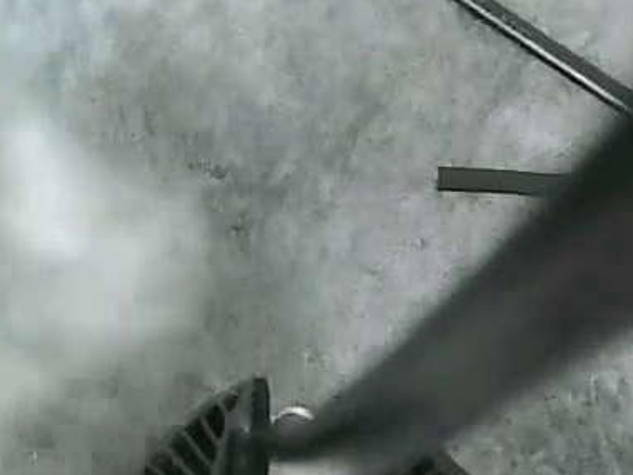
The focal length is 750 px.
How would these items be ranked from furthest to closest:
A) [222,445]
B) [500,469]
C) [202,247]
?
[202,247] > [500,469] > [222,445]

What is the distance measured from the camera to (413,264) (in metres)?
0.177

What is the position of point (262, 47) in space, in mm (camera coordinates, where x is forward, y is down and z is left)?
(202, -50, 14)

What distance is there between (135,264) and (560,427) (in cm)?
10.9

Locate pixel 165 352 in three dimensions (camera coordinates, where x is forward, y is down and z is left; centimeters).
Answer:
(18.5, 2.8, 3.7)

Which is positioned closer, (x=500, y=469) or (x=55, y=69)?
(x=500, y=469)

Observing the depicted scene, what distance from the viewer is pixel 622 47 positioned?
6.91 inches

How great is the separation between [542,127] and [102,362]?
4.70 inches

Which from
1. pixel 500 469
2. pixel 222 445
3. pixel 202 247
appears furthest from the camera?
pixel 202 247

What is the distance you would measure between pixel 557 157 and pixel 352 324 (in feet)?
0.201

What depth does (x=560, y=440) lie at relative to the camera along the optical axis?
0.535 feet

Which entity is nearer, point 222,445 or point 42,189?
point 222,445

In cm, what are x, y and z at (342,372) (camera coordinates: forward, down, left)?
(17.6, 3.2, -0.6)

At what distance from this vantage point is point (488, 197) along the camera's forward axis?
6.97 inches

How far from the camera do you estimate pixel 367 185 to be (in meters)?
0.183

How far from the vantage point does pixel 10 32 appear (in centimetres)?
21.6

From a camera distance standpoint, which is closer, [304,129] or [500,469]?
[500,469]

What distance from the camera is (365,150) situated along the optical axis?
0.605ft

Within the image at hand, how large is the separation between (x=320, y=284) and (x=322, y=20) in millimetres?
67

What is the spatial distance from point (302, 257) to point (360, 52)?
52 millimetres

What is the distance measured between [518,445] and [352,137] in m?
0.082

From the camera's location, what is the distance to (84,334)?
18.7cm

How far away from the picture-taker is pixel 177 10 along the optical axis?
21.0 cm
